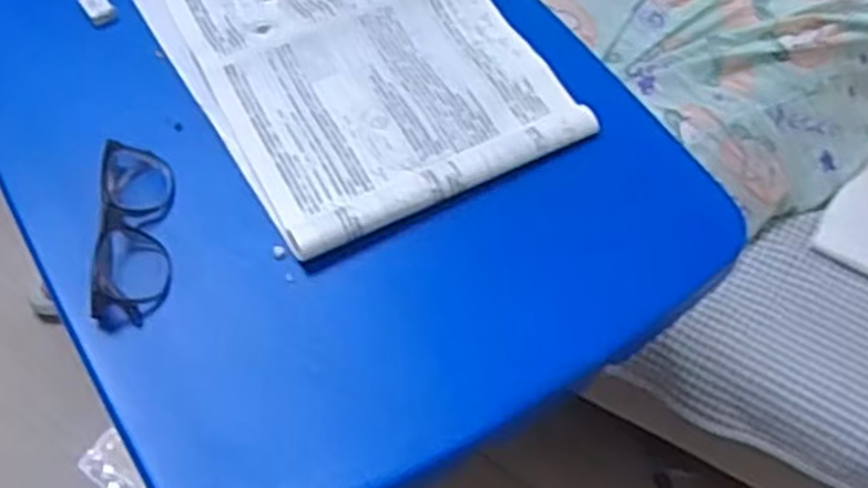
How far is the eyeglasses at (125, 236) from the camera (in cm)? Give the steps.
Edge pixels: (136, 147), (120, 328)
Physical size ~ 13.3 cm
Size in pixels = sqrt((136 - 120)**2 + (328 - 147)**2) = 182 px
Focal length ~ 910 px
Distance from the camera = focal length * physical size / size in pixels = 910 * 13.3 / 182 = 66.5 cm
